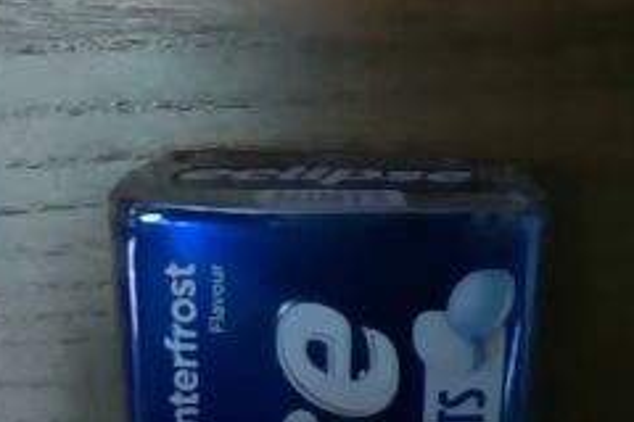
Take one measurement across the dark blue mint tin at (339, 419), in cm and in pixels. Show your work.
True size ≈ 3.7 cm
Opposite edges: (130, 419), (527, 419)
Size in the image = 527 - 130 = 397 px
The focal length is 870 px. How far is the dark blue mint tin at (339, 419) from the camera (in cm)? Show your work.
Depth = focal length × true size / size in the image = 870 × 3.7 / 397 = 8.1 cm
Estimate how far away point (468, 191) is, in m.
0.08
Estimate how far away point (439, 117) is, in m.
0.10
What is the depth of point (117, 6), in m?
0.10
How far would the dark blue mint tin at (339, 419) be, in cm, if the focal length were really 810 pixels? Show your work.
Depth = focal length × true size / size in the image = 810 × 3.7 / 397 = 7.5 cm
